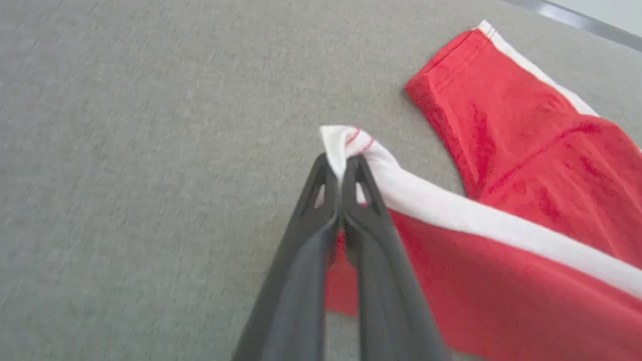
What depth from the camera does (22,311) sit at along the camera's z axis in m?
0.148

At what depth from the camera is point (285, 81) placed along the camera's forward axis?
224 millimetres

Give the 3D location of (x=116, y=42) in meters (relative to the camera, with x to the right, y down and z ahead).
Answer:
(-0.123, -0.083, 0.203)

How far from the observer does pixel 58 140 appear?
6.80 inches

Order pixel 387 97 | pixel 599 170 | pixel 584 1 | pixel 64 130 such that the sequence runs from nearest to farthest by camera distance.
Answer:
pixel 64 130 → pixel 387 97 → pixel 599 170 → pixel 584 1

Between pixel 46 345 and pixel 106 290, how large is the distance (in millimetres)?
28

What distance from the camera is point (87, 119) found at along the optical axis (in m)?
0.180

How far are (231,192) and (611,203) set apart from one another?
275mm

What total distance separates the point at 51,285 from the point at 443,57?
285 millimetres

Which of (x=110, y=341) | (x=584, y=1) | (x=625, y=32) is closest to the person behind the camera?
(x=110, y=341)

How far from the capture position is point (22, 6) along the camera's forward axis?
197 millimetres

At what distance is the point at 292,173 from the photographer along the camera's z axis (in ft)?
0.657

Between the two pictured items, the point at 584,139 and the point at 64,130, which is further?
the point at 584,139

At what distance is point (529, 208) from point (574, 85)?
0.603 feet

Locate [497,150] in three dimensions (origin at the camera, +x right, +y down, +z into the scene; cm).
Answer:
(12.5, -2.2, 24.5)

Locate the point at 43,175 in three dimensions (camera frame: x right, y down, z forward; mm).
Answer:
(-131, -2, 165)

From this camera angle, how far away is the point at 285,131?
0.210 m

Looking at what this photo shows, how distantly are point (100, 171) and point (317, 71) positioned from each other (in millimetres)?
142

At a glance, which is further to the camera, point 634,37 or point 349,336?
point 634,37

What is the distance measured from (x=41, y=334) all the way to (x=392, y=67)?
0.823ft

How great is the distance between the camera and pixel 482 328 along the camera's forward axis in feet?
0.617

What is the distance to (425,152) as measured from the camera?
0.233 meters
